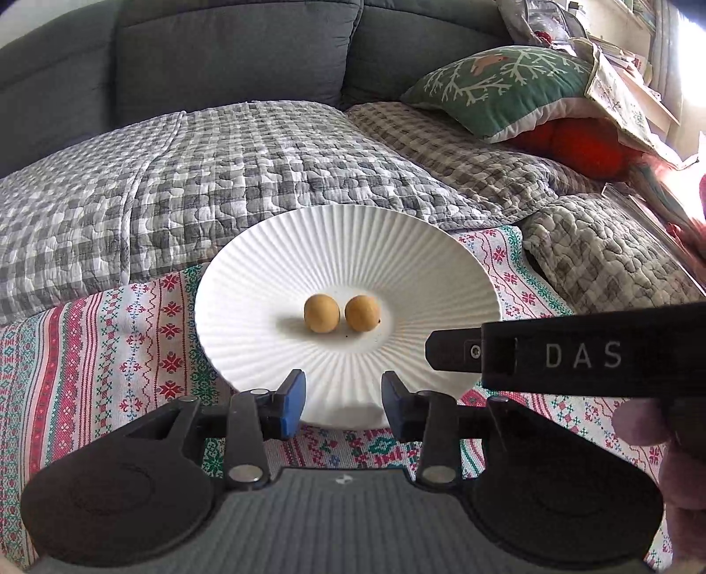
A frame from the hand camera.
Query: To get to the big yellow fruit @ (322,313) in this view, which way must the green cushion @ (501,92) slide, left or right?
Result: Left.
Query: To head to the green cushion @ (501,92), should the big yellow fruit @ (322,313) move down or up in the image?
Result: Up.
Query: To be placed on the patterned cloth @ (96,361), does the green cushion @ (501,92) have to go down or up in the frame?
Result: Down.
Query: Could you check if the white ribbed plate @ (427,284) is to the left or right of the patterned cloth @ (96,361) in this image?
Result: Right.
